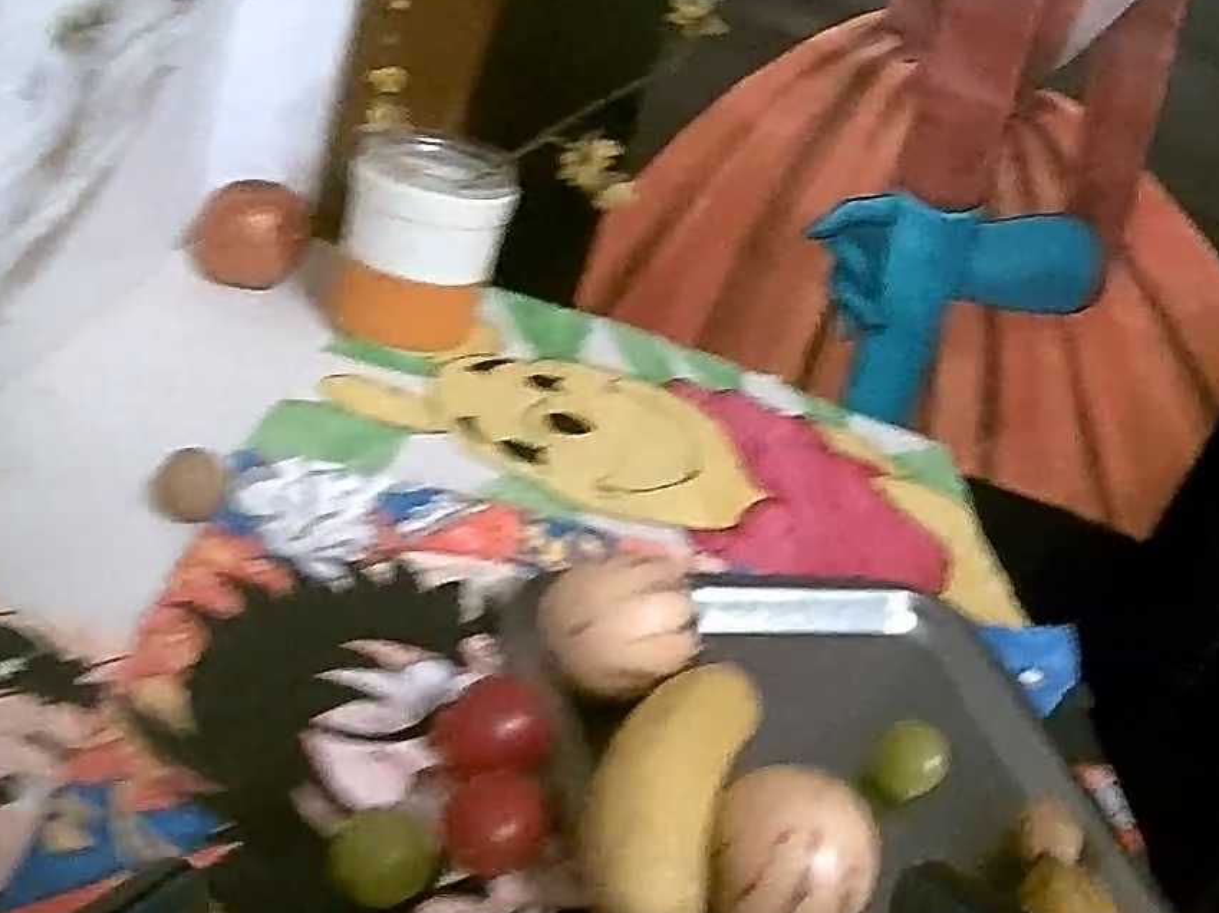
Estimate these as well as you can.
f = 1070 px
Measuring sideways from the green grape located at <382, 850>, which edge of the frame, right or left, could a ruler reach in the shortest distance?
left
To reach the green grape located at <382, 850> from the image centre, should the gripper move away from or towards the image's left edge?
towards
